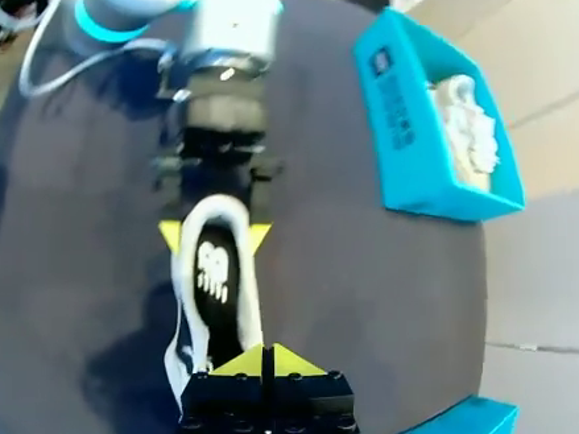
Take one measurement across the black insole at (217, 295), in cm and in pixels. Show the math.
Actual size ~ 3.7 cm
Edge pixels: (194, 296), (236, 295)
Apparent size = sqrt((236 - 194)**2 + (296 - 295)**2) = 42 px
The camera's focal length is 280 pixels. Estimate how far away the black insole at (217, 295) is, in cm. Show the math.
Distance from the camera = focal length * actual size / apparent size = 280 * 3.7 / 42 = 24.7 cm
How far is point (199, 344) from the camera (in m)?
0.220
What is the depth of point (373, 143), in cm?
43.2
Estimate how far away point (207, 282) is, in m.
0.236
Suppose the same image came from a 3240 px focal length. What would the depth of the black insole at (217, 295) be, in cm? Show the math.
Distance from the camera = focal length * actual size / apparent size = 3240 * 3.7 / 42 = 285.4 cm
